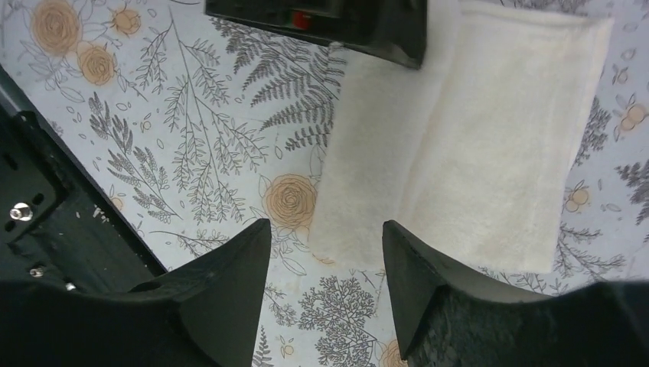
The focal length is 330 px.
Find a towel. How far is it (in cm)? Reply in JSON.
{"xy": [456, 135], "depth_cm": 22.0}
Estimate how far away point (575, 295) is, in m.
0.037
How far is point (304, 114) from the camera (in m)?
0.229
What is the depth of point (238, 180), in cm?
24.1
